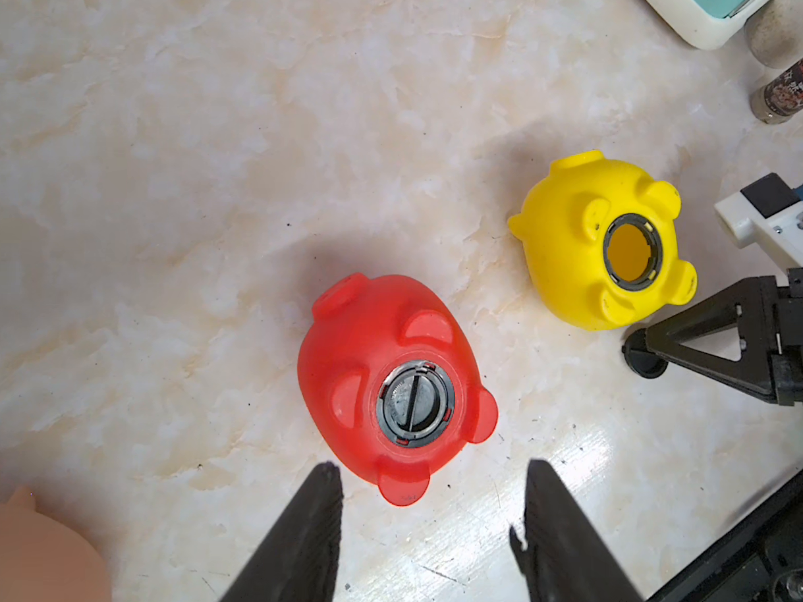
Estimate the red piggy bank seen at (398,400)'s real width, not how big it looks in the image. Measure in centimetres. roughly 9.1 cm
